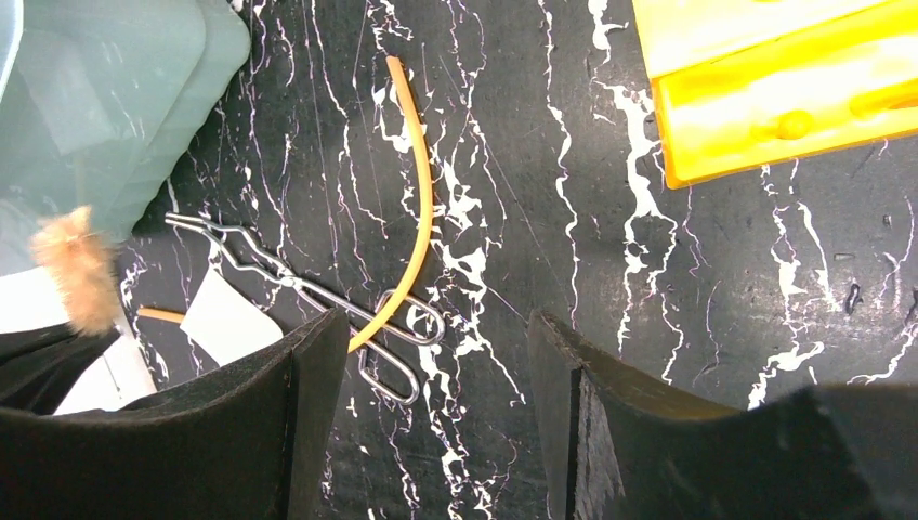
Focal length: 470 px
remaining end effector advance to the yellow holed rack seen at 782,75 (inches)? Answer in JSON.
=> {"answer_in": 3.4}
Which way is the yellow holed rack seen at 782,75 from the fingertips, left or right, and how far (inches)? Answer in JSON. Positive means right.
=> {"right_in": 5.2}
